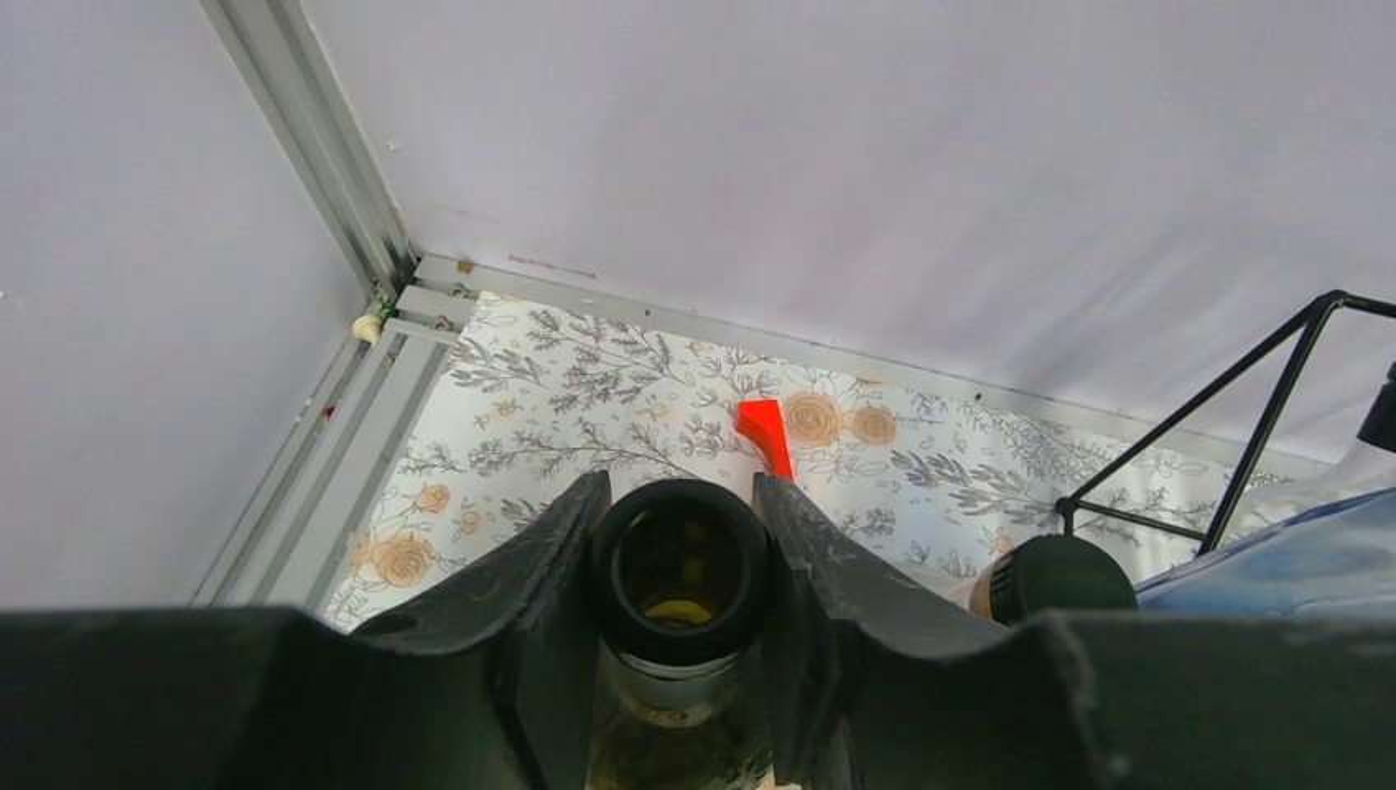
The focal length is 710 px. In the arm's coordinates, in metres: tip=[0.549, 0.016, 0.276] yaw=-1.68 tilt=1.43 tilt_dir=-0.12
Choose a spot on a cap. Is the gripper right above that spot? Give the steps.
Cap: at (1054, 575)
Going straight down, the gripper lands at: (661, 697)
Gap right in the picture ≈ 0.077 m
Gap up in the picture ≈ -0.016 m (measured in the arm's xy plane; from this camera angle, the point appears above the landing spot)
Picture right, in the arm's axes = (cos(yaw), sin(yaw)) = (cos(-1.68), sin(-1.68)) = (-0.109, -0.994)
Picture up, in the arm's axes = (-sin(yaw), cos(yaw)) = (0.994, -0.109)
Move = gap right · picture right + gap up · picture up = 0.077 · (-0.109, -0.994) + (-0.016) · (0.994, -0.109) = (-0.024, -0.075) m
Goal = tip + move = (0.549, 0.016) + (-0.024, -0.075) = (0.525, -0.059) m
Distance to move = √((-0.024)² + (-0.075)²) = 0.079 m
Lined up (within 0.02 m)? 0.079 ≥ 0.02, so no
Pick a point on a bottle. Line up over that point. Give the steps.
Bottle: at (680, 736)
Going straight down, the gripper lands at: (661, 697)
Gap right in the picture ≈ -0.001 m
Gap up in the picture ≈ -0.046 m
Picture right, in the arm's axes = (cos(yaw), sin(yaw)) = (cos(-1.68), sin(-1.68)) = (-0.109, -0.994)
Picture up, in the arm's axes = (-sin(yaw), cos(yaw)) = (0.994, -0.109)
Move = gap right · picture right + gap up · picture up = -0.001 · (-0.109, -0.994) + (-0.046) · (0.994, -0.109) = (-0.046, 0.006) m
Goal = tip + move = (0.549, 0.016) + (-0.046, 0.006) = (0.503, 0.022) m
Distance to move = √((-0.046)² + 0.006²) = 0.046 m
Lined up to begin with (within 0.02 m)? 0.046 ≥ 0.02, so no
